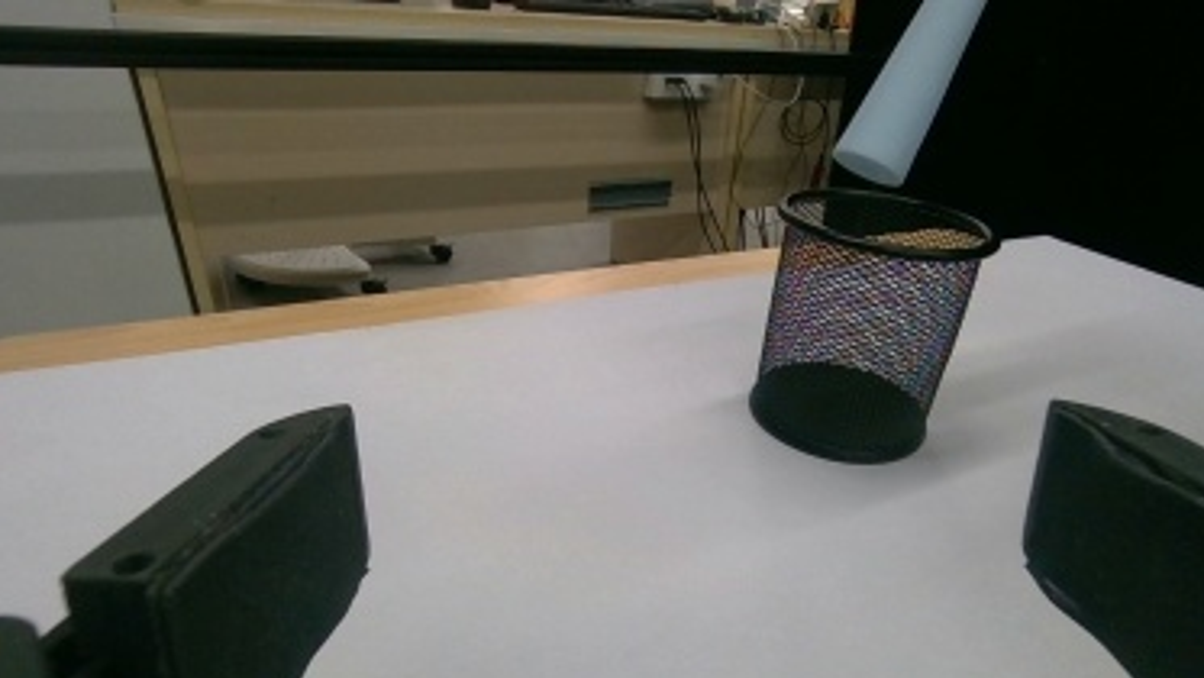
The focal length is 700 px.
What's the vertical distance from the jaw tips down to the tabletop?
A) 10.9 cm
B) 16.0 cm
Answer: A) 10.9 cm
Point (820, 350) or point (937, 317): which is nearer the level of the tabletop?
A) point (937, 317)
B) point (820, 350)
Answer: B) point (820, 350)
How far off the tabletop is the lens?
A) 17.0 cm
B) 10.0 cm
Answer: A) 17.0 cm
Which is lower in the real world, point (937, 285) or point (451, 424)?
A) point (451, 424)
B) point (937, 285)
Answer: A) point (451, 424)
